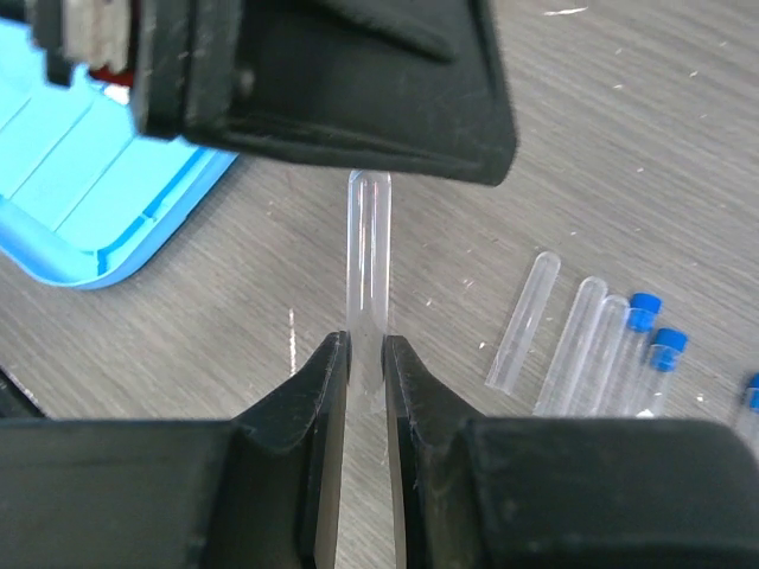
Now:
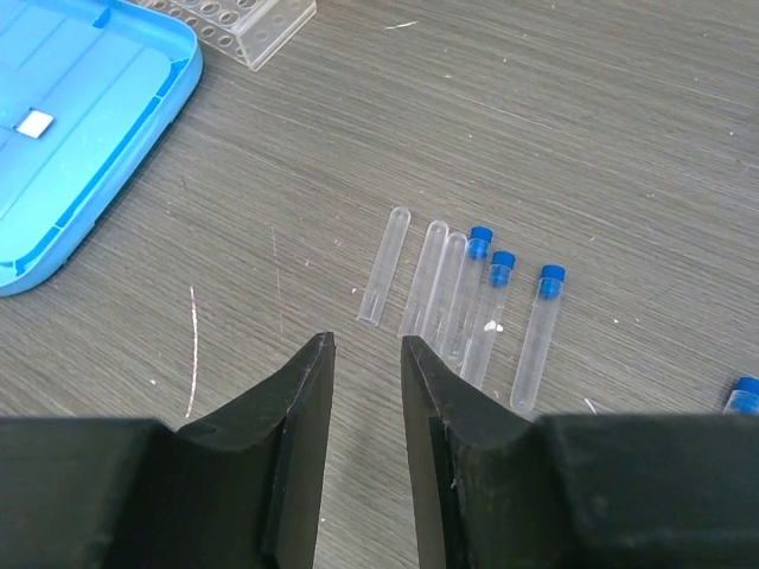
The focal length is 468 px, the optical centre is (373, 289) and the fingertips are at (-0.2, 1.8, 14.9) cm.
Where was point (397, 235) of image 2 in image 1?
[543, 286]
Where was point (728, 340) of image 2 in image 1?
out of view
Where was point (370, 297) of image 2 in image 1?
[502, 358]
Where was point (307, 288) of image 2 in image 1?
[427, 334]
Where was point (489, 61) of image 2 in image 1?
[673, 72]
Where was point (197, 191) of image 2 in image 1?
[304, 193]
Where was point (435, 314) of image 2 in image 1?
[580, 392]
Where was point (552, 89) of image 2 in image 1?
[750, 120]
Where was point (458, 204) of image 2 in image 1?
[617, 256]
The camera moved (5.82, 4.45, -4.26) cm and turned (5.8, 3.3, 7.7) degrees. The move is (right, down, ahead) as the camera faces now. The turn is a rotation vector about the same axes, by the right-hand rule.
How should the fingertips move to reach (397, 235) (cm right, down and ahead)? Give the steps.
Match in image 1: (543, 286)
Lens distortion: small
With the camera's turn undone = (543, 286) rotated by (-5.8, -3.3, -7.7) degrees = (515, 312)
Disparity in x = 515 - 397 = 118 px
Pixels from centre = 515 - 373 = 142 px
Depth = (focal length * move right - pixels from centre * move ahead) / disparity = (468 * 5.82 - 142 * (-4.26)) / 118 = (2723.76 - (-604.92)) / 118 = 3328.68 / 118 = 28.2 cm
Right of the camera = (x - centre x) * depth / focal length = (397 - 373) * 28.2 / 468 = 1.4 cm
Down from the camera = (y - centre y) * depth / focal length = (235 - 289) * 28.2 / 468 = -3.3 cm
Offset = (right, down, depth) - fingertips = (1.4, -3.3, 28.2) - (-0.2, 1.8, 14.9) = (1.6, -5.1, 13.3) cm
Is that point where the fingertips would close? no
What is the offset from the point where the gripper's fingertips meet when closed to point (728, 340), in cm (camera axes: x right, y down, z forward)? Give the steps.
Match in image 1: out of view, so can't triangulate
Estimated depth ~ 24.8 cm
Right of the camera ~ 19.1 cm
Down from the camera ~ 2.7 cm
Offset = (right, down, depth) - fingertips = (19.1, 2.7, 24.8) - (-0.2, 1.8, 14.9) = (19.3, 0.9, 9.9) cm
Is that point where the fingertips would close? no
